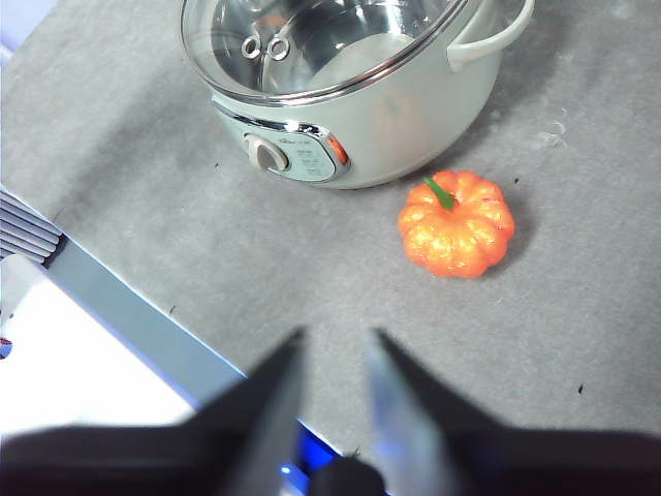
Input: Current distance from fingertips to the pumpkin? Tell me briefly.
Output: roughly 8.5 inches
